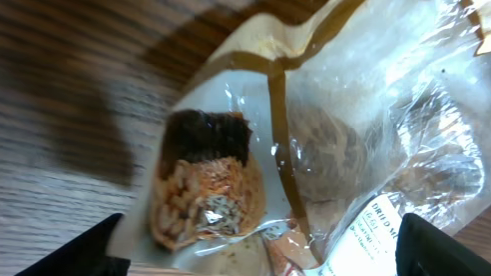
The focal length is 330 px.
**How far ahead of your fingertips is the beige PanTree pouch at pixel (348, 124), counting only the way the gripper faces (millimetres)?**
22 millimetres

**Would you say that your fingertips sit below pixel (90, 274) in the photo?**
No

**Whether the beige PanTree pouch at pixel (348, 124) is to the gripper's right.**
Yes

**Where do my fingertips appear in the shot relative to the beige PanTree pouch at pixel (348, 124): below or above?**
Below

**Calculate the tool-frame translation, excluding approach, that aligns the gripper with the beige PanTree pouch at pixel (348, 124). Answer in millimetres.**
Right 30 millimetres, up 24 millimetres

